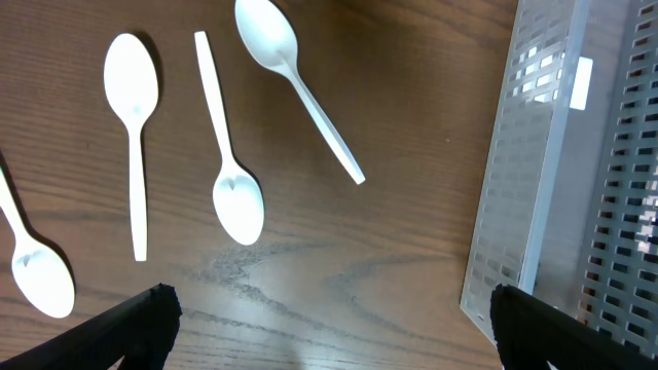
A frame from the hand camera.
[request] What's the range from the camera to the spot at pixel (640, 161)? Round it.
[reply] ~26 cm
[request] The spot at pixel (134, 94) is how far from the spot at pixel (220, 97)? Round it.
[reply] ~6 cm
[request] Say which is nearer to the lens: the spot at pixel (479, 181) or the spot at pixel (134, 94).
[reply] the spot at pixel (134, 94)
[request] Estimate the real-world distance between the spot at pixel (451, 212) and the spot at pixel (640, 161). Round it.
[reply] ~15 cm
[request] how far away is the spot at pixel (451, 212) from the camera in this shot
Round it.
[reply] ~29 cm
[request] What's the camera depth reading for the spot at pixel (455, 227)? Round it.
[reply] ~29 cm
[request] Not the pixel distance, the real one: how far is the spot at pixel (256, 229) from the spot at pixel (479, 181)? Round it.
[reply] ~19 cm
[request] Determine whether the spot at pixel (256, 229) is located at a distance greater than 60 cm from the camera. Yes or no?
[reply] no
